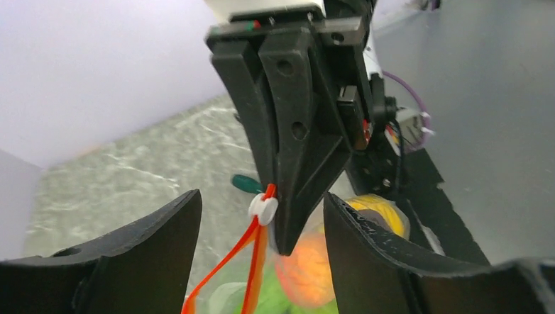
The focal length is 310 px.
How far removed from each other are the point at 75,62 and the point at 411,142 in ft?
2.074

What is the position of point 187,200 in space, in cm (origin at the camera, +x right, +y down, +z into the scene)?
(-3.7, 1.8, 12.6)

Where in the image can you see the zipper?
(255, 265)

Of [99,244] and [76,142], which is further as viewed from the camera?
[76,142]

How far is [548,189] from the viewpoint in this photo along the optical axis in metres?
0.411

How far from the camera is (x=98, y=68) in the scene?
0.601 meters

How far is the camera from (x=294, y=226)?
7.08 inches

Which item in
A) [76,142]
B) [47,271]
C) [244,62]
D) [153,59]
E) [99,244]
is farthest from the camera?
[76,142]

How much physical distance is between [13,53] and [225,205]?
0.466 meters

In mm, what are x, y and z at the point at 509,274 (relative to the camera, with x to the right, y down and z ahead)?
(28, 14, 37)

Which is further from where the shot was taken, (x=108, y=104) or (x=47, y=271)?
(x=108, y=104)

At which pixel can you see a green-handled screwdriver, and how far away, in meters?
[246,183], 0.542 meters

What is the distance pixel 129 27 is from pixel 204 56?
0.147 meters

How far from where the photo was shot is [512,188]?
1.397 ft

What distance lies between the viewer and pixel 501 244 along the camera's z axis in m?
0.396

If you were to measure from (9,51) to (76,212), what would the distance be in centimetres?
33.5

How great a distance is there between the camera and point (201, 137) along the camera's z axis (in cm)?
66.0

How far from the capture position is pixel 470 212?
426mm

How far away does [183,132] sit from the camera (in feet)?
2.246
